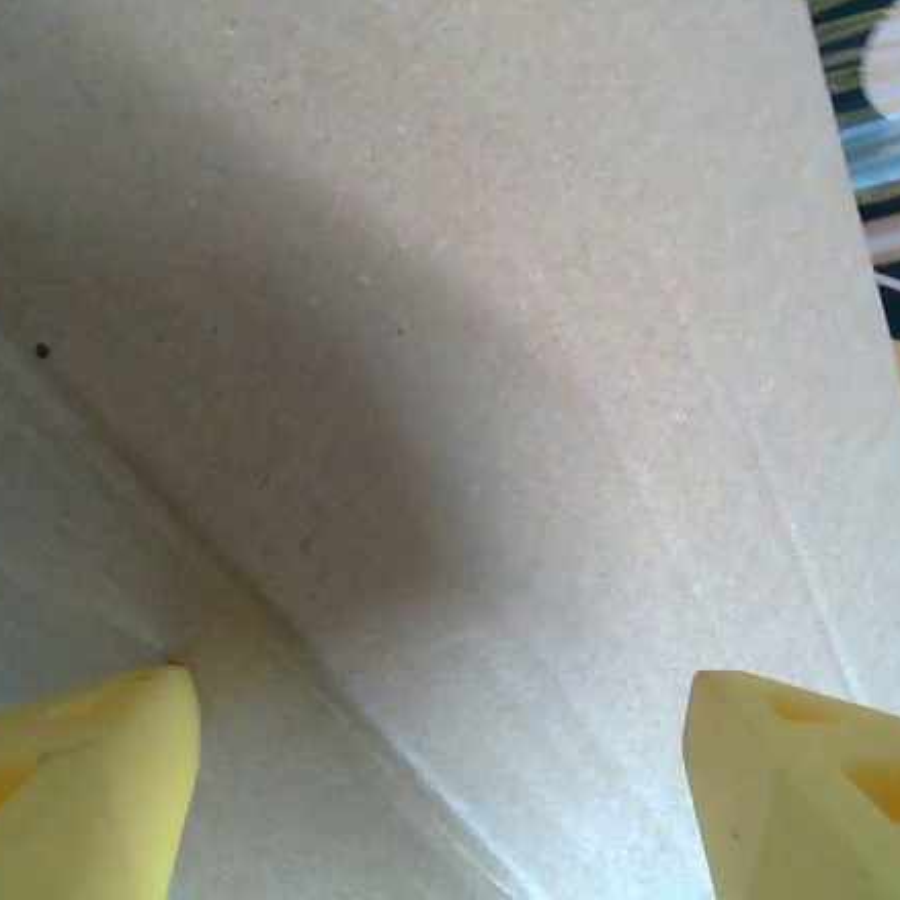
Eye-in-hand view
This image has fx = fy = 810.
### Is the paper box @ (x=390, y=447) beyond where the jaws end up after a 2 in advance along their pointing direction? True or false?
false

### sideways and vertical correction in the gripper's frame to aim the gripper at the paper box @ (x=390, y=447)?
0.2 in left / 0.9 in up

